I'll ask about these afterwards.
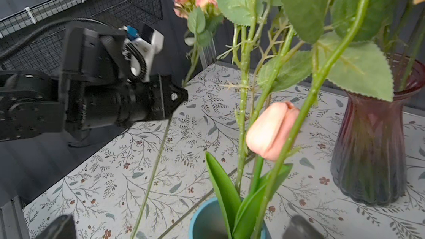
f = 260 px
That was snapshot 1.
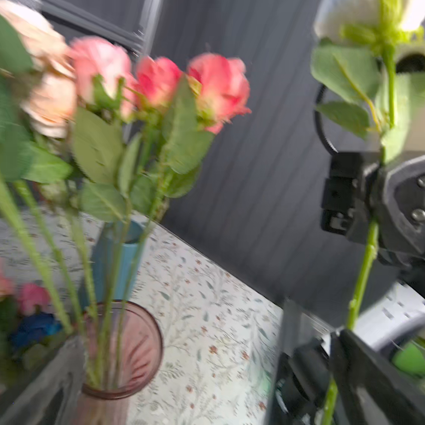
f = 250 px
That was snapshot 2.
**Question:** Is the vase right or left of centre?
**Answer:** left

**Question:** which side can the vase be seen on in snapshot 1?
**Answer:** right

